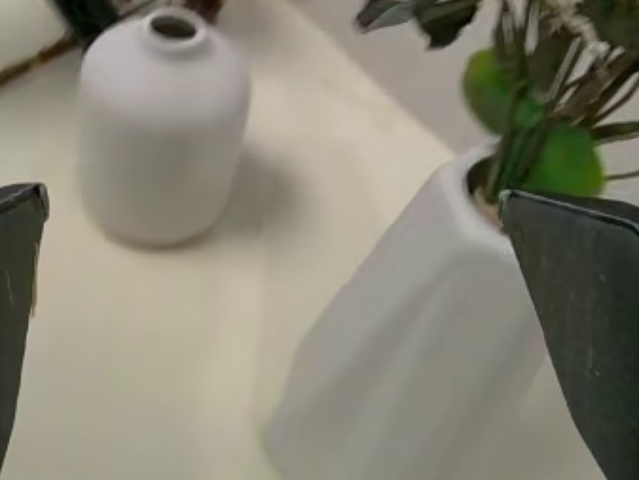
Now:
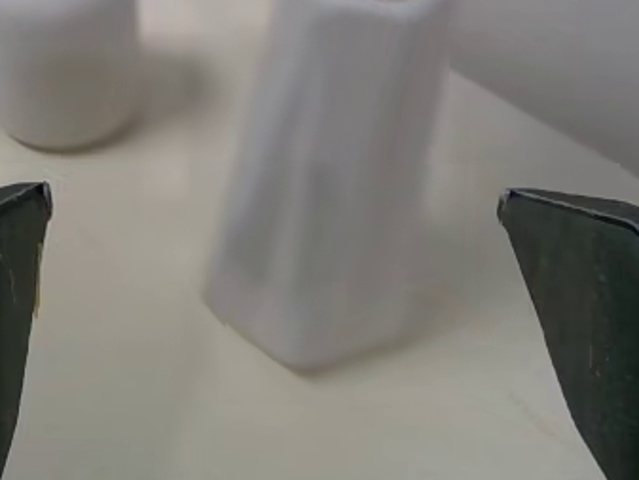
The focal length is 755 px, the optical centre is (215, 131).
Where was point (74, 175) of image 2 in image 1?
[143, 269]
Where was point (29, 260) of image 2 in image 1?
on the gripper
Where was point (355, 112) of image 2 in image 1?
[470, 339]
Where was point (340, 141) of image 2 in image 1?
[447, 359]
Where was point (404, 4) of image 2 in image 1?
hidden
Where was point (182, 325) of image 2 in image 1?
[231, 467]
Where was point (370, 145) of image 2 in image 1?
[477, 370]
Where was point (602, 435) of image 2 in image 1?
on the gripper
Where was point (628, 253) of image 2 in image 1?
on the gripper
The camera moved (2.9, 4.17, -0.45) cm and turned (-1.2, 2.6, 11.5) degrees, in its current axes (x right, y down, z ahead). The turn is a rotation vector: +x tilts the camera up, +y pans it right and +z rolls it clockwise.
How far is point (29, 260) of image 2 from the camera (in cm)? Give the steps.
In image 1: it moves with the camera, so can't triangulate
Depth by eye: about 9.4 cm
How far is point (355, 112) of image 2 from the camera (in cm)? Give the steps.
In image 1: (470, 339)
Lens distortion: small
With the camera's turn undone = (470, 339) rotated by (1.2, -2.6, -11.5) degrees = (465, 269)
Disparity in y = 269 - 112 = 157 px
Pixels from centre = 269 - 131 = 138 px
Depth = (focal length * move down - pixels from centre * move ahead) / disparity = (755 * 4.17 - 138 * (-0.45)) / 157 = (3148.35 - (-62.1)) / 157 = 3210.45 / 157 = 20.4 cm
